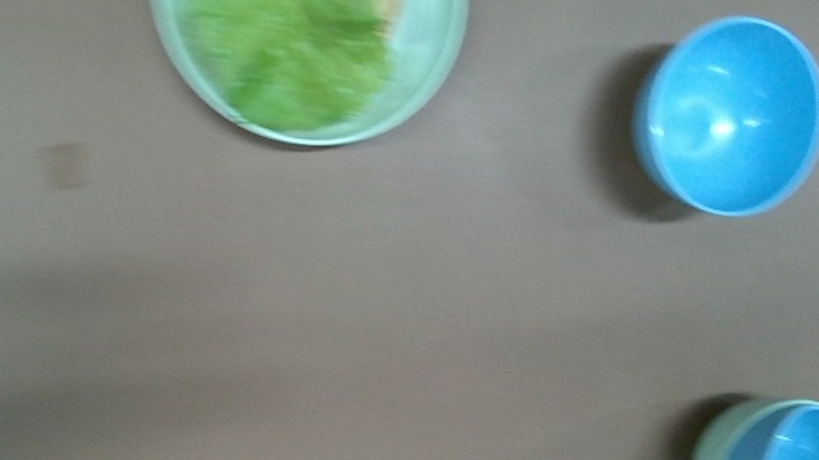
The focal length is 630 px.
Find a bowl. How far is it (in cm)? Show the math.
Location: (734, 105)
Opposite edges: (664, 190), (805, 48)
Apparent span = sqrt((805 - 664)^2 + (190 - 48)^2) = 200 px
True span: about 13.5 cm
Distance from the camera = focal length * true span / apparent span = 630 * 13.5 / 200 = 42.5 cm
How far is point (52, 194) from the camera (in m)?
0.417
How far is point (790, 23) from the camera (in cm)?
48.8
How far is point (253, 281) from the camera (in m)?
0.446
